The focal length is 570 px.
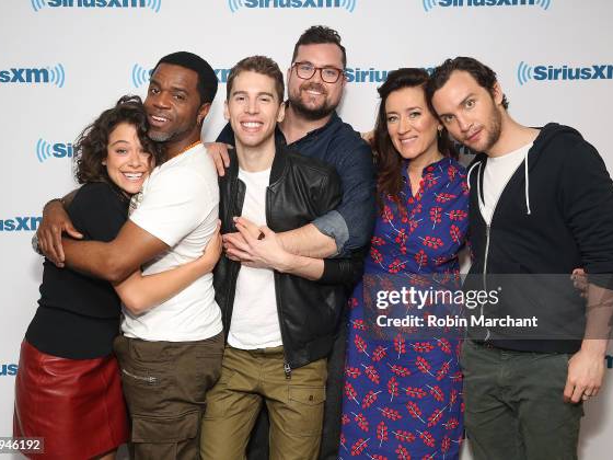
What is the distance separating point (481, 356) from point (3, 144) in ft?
7.27

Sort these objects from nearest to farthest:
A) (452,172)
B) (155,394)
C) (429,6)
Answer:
1. (155,394)
2. (452,172)
3. (429,6)

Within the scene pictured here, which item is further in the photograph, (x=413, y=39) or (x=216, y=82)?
(x=413, y=39)

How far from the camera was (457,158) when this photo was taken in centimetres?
222

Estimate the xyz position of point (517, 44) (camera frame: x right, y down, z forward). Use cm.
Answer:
(93, -82, 252)

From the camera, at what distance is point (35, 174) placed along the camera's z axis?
2591 mm

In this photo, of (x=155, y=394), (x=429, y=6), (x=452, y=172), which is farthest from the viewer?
(x=429, y=6)

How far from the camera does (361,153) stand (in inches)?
83.6

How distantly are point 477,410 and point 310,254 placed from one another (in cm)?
80

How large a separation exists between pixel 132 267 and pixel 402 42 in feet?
5.18

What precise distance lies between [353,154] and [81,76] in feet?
4.31

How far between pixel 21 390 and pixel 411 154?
1506mm

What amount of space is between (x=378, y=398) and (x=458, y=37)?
5.15ft

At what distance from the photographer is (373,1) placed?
8.23ft

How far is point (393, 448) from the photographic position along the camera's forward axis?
2043mm

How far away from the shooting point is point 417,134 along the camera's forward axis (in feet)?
6.65

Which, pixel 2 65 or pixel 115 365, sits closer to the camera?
pixel 115 365

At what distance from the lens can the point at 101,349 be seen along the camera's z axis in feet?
5.92

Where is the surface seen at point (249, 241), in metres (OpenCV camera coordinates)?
(-0.18, 0.04, 1.83)

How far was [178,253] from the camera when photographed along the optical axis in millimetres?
1798

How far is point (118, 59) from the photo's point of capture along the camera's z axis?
8.31 ft

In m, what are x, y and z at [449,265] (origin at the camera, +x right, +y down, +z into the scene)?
(0.52, 0.13, 2.08)

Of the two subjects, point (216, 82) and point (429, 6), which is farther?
point (429, 6)
